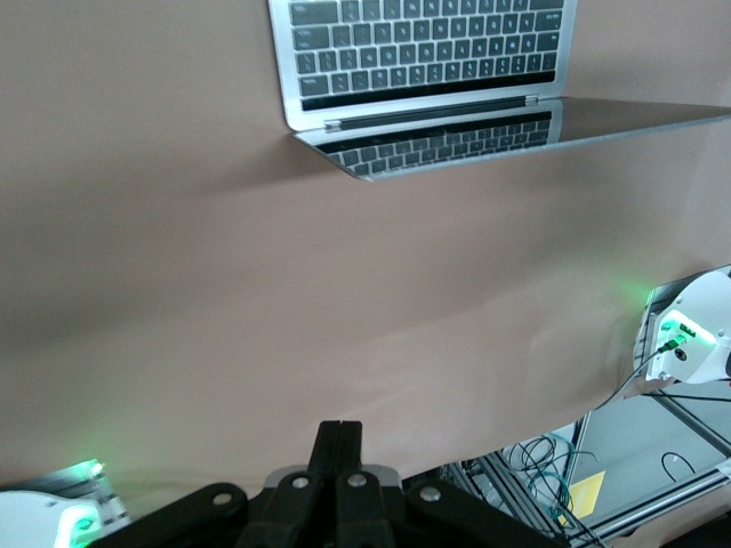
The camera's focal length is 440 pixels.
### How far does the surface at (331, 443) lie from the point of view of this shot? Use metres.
The surface at (331, 443) sits about 0.141 m away.

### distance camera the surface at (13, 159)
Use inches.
About 13.5 in.

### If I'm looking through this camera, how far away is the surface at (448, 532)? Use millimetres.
The depth is 97 mm.

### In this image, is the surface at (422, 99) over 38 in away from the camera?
no

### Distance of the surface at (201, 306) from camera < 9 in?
no

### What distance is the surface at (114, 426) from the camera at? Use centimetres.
It's about 49.1 cm away.

